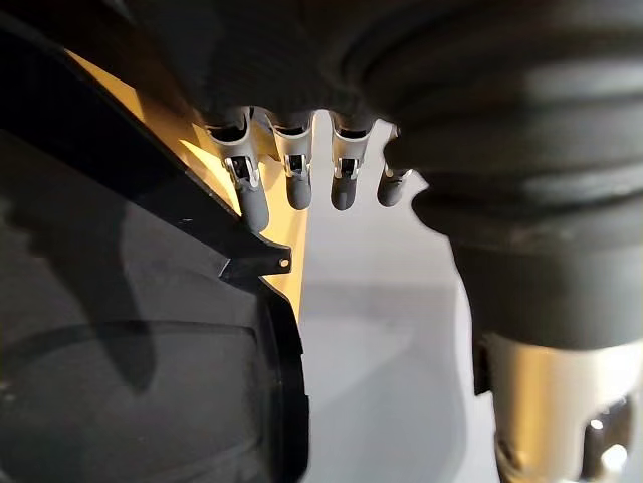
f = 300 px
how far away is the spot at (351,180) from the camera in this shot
Around 146mm.
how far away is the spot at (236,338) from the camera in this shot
Around 185mm.
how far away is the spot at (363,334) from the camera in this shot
Around 648mm.
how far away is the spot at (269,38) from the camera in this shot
Around 58mm.
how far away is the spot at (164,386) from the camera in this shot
Around 128mm.
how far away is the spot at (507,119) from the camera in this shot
Around 43mm.
